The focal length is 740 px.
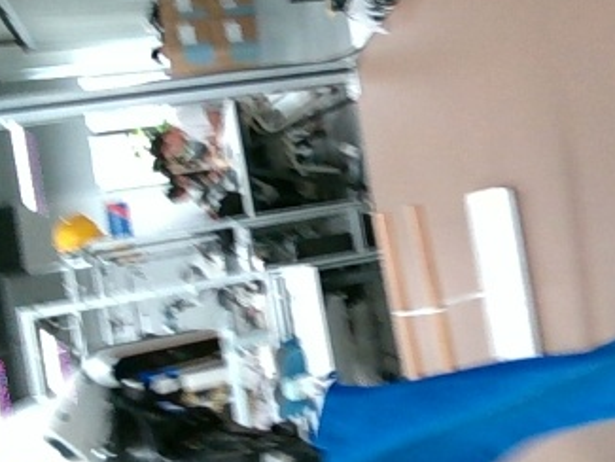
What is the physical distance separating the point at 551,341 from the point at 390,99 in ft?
1.925

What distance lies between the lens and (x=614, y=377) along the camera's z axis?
0.492 m

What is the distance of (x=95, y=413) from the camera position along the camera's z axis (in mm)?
541

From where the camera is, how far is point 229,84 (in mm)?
1343

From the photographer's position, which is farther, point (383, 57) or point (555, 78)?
point (383, 57)

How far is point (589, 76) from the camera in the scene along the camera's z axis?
0.632 meters

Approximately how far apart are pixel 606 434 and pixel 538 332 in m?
0.145

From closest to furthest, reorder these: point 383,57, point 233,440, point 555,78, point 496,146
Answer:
point 233,440 < point 555,78 < point 496,146 < point 383,57

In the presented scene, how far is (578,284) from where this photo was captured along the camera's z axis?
27.72 inches

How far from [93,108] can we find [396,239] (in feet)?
2.145

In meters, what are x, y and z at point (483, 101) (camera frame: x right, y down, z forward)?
(0.213, -0.157, 0.867)

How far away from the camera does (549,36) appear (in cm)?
69.0

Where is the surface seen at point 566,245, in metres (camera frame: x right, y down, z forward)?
(0.262, 0.014, 0.715)

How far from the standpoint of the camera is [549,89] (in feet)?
2.312

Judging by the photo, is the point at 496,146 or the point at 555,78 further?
the point at 496,146

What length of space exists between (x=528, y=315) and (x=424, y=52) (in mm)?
441

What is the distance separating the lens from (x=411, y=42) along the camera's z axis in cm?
110.0
